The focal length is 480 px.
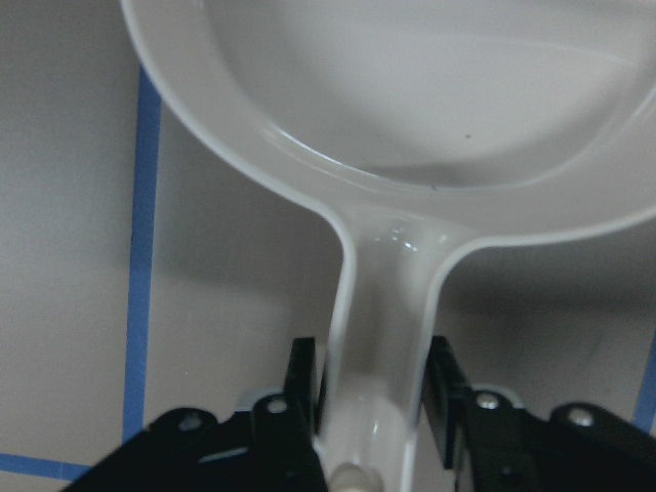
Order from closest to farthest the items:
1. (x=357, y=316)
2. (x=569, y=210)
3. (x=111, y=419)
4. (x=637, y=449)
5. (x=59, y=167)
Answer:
(x=637, y=449), (x=357, y=316), (x=569, y=210), (x=59, y=167), (x=111, y=419)

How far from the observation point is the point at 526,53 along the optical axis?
0.188m

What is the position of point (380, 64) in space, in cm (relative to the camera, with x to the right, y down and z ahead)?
(1.8, -7.2, 19.1)

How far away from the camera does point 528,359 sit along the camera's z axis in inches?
8.64

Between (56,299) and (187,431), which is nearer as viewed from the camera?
(187,431)

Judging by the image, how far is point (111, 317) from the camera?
0.220 m

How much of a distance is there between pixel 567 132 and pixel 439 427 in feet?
0.434

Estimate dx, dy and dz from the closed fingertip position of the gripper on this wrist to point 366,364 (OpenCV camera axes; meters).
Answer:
(-0.001, 0.001, 0.001)

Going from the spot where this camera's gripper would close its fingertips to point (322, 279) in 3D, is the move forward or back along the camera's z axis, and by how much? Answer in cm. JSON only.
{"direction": "forward", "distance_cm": 5.6}

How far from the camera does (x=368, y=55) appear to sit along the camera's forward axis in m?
0.190

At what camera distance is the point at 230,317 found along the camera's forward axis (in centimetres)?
21.9

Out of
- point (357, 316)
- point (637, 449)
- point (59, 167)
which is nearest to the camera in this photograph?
point (637, 449)

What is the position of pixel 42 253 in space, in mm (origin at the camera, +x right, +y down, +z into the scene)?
(-133, 4, 216)

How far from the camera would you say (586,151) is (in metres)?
0.196

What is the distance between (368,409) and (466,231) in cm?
7.0

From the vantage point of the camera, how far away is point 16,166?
20.9cm

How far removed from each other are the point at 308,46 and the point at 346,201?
6.7 centimetres

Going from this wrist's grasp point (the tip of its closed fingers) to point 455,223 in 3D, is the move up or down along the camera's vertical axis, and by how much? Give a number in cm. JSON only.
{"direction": "up", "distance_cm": 4.6}

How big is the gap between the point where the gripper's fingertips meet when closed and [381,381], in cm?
0.8

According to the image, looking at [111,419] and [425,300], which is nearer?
[425,300]

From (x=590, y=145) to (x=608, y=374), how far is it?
106 mm

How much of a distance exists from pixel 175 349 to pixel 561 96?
0.653 ft

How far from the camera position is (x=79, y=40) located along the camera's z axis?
0.199m

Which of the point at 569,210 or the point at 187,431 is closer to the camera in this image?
the point at 187,431

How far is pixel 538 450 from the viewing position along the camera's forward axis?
83 millimetres

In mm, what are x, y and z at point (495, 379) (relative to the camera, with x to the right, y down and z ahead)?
(74, 62, 221)

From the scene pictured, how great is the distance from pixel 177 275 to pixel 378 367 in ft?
0.346
